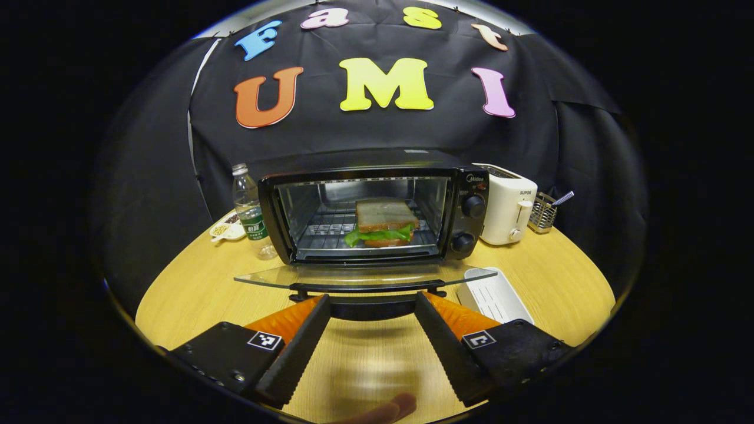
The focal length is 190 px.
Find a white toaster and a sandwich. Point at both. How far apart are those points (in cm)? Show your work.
White toaster: pixel (511, 189), depth ≈ 26.6 cm
Sandwich: pixel (386, 219), depth ≈ 28.0 cm
Difference in the image plane ≈ 23.3 cm
Depth difference = 28.0 − 26.6 = 1.4 cm
Distance = √(difference in the image plane² + depth difference²) = √(23.3² + 1.4²) = 23.3 cm
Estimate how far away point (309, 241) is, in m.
0.313
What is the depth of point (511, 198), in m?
0.273
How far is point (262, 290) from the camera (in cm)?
25.5
